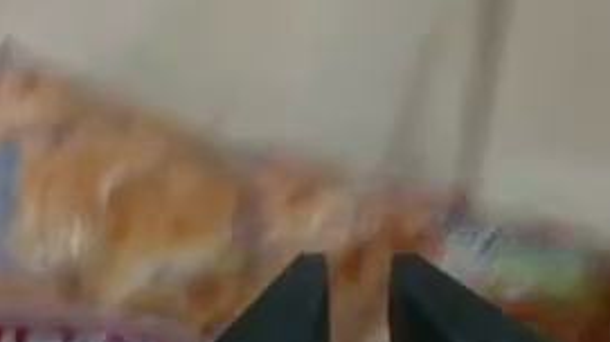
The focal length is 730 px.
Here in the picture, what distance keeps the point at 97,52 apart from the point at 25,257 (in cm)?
6.5

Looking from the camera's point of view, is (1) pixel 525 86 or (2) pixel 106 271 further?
(1) pixel 525 86

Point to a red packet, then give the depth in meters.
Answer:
(106,217), 0.118 meters

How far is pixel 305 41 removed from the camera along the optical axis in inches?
6.22

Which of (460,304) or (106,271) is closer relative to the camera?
(460,304)

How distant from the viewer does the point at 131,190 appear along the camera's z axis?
0.393 ft

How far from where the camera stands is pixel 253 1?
0.163m

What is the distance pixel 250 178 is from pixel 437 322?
52 millimetres

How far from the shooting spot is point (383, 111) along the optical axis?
0.491ft

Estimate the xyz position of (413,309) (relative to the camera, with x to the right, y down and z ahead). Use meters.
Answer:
(0.013, 0.017, 0.089)

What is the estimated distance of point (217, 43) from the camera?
0.161 meters

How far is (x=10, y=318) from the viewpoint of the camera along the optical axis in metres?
0.113

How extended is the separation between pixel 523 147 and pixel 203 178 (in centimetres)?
6.3

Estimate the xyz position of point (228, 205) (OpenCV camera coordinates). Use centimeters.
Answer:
(-1.3, 0.6, 12.2)

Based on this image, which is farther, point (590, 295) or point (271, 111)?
point (271, 111)

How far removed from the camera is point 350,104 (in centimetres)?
15.1

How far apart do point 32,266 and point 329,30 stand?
0.079 m

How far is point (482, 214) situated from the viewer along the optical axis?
0.139 meters
